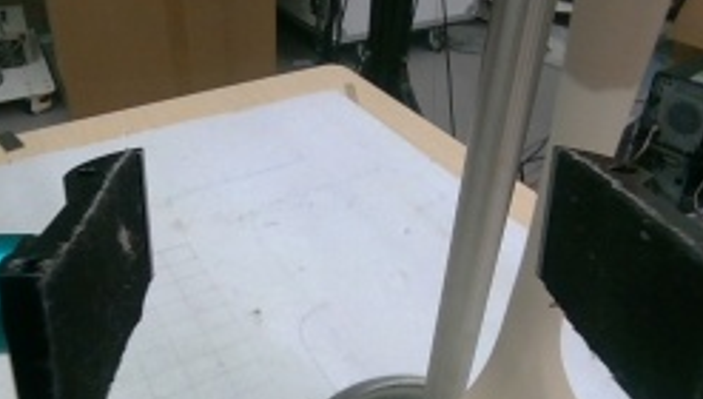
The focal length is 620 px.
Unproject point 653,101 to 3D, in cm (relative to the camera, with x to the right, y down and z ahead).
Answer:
(76.7, -25.5, 166.9)

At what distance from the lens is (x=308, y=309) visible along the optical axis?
0.458m

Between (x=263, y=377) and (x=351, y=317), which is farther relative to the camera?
(x=351, y=317)

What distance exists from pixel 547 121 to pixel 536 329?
212.5 centimetres

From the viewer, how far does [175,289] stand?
464 mm

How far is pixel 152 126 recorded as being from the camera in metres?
0.677

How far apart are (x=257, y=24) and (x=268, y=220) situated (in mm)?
1729

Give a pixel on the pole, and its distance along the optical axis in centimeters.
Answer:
[508,112], 21.1 centimeters

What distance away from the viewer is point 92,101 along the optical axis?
2013 millimetres

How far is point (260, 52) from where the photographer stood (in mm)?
2192

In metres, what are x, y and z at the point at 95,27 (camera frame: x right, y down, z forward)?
(-0.826, -0.555, 1.888)

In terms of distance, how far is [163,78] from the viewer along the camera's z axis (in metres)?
2.073

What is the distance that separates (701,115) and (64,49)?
1813mm

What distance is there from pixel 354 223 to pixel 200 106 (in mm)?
289

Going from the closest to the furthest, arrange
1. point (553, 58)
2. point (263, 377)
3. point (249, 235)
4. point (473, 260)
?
point (473, 260)
point (263, 377)
point (249, 235)
point (553, 58)

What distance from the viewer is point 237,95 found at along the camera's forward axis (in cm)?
75.2

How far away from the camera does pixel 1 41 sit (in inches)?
82.29

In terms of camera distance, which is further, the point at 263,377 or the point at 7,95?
the point at 7,95
